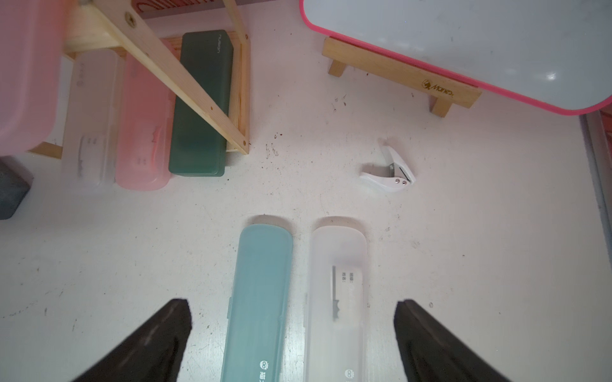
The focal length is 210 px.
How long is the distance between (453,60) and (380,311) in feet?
0.982

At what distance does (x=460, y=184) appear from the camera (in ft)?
0.949

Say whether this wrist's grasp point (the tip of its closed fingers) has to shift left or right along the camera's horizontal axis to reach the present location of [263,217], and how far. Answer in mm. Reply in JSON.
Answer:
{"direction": "left", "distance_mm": 48}

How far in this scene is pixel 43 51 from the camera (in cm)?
10.4

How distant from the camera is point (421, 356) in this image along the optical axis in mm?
81

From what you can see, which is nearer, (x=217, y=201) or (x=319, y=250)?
(x=319, y=250)

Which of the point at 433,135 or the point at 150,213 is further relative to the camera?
the point at 150,213

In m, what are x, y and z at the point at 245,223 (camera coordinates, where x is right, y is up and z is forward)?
(-0.074, -0.046, 0.318)

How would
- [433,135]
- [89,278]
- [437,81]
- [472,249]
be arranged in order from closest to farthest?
[437,81] → [472,249] → [433,135] → [89,278]

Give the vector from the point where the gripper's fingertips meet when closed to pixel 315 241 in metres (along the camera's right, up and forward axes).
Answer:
(0.026, -0.015, 0.201)

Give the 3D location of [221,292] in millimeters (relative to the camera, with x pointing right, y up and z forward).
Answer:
(-106, -136, 307)

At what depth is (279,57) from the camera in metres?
0.348

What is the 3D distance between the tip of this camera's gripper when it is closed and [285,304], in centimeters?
20.7

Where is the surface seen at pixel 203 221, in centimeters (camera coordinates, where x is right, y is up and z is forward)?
(-13.9, -4.4, 32.5)

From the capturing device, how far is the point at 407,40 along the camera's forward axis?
0.832ft

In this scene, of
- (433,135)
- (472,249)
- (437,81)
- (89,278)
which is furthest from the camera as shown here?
(89,278)

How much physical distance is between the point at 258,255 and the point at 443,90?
29.8 centimetres

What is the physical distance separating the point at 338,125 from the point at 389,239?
16.8cm

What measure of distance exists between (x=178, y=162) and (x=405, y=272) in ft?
1.093

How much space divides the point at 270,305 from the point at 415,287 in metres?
0.191

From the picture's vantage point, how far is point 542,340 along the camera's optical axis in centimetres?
25.4

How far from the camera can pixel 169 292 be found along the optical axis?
0.314m

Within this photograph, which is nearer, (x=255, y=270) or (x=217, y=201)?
(x=255, y=270)

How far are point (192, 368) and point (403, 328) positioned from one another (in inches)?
12.91

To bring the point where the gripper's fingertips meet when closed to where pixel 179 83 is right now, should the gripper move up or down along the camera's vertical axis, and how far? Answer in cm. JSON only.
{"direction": "up", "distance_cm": 13.2}

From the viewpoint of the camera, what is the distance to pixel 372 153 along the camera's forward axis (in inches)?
12.17

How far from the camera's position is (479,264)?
0.273m
